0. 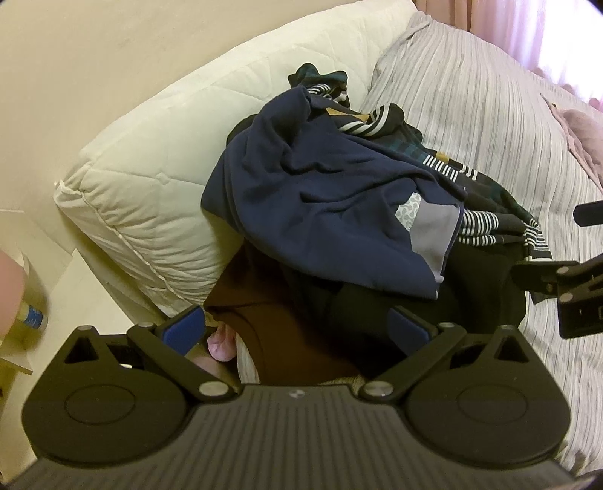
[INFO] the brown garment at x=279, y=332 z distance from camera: 0.379 meters.
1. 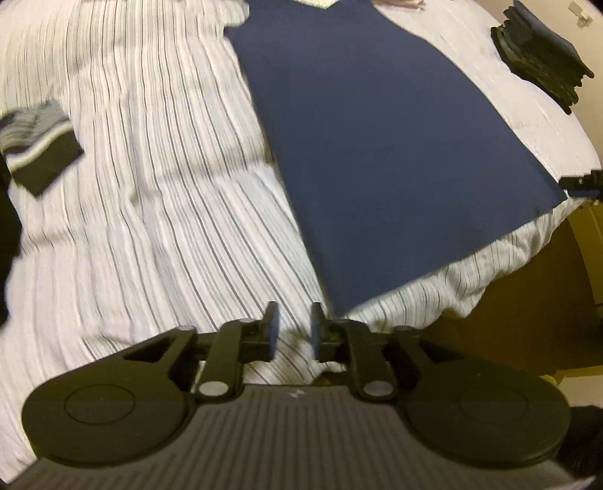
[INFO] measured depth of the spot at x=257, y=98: 0.297 meters.
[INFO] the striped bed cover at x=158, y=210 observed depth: 0.255 meters.
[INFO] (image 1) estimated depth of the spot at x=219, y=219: 0.255 meters.
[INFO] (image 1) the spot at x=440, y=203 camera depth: 0.283 meters.
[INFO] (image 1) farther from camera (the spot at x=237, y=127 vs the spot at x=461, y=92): The spot at x=461, y=92.
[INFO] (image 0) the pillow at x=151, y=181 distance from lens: 0.336 meters.
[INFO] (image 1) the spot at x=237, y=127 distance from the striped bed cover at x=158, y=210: 0.125 meters.
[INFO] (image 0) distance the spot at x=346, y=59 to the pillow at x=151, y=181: 0.499 meters.
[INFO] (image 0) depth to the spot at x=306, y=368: 0.343 meters.
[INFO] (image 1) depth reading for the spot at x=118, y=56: 0.301 meters.
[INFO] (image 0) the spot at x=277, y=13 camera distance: 0.526 meters.
